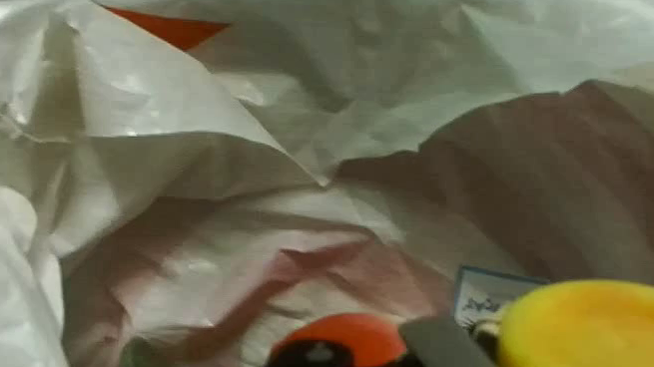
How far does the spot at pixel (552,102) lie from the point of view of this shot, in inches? It's roughly 8.9 in from the lens.
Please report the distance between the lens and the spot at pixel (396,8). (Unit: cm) Roughly 23.1 cm from the viewpoint.
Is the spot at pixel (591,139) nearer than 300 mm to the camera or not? Yes.
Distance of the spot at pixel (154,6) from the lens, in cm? Roughly 27.1 cm.
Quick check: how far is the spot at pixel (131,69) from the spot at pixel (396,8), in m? My estimate is 0.092 m.
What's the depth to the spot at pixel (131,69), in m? Somewhere near 0.259 m.
